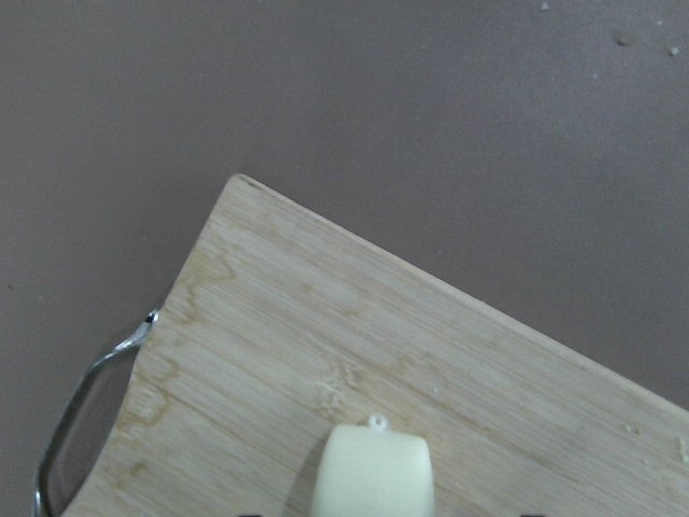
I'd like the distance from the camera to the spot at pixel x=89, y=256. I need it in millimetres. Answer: 208 mm.
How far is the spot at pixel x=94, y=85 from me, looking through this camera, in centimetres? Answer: 21.0 cm.
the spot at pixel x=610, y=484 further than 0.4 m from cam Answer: No.
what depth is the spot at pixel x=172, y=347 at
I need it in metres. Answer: 0.183 m.
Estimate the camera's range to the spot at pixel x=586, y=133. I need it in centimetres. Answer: 18.7 cm.
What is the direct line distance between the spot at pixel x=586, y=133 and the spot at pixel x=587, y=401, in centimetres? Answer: 9.8 cm.
